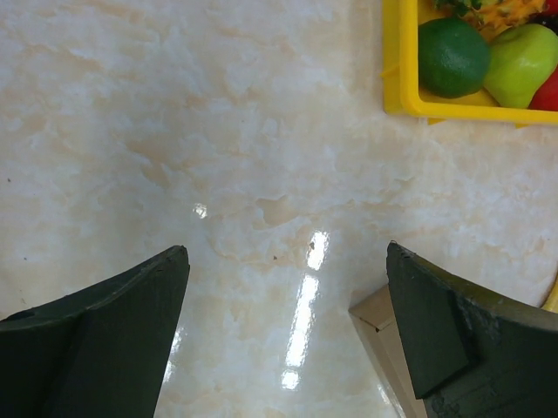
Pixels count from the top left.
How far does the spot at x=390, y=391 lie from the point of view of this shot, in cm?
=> Approximately 36.9 centimetres.
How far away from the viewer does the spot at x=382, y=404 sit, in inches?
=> Looks like 14.4 inches.
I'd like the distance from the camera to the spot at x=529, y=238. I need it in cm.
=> 42.3 centimetres.
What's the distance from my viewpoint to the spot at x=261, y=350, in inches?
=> Estimated at 12.8 inches.
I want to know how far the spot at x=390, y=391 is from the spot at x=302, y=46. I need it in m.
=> Straight line: 0.373 metres.
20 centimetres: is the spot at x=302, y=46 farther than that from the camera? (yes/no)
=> Yes
